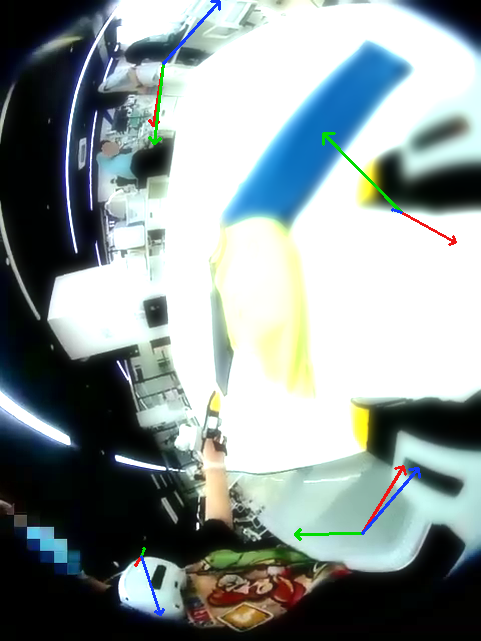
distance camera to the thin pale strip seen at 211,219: 50.2 centimetres
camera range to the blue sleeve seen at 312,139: 20.2 centimetres
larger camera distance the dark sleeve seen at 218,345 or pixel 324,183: The dark sleeve seen at 218,345
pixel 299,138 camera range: 21.8 centimetres
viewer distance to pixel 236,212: 38.5 centimetres
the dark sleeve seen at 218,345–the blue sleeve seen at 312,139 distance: 57.6 centimetres
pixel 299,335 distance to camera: 30.7 centimetres
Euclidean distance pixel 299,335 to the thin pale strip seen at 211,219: 37.5 centimetres
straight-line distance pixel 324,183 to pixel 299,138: 8.7 centimetres
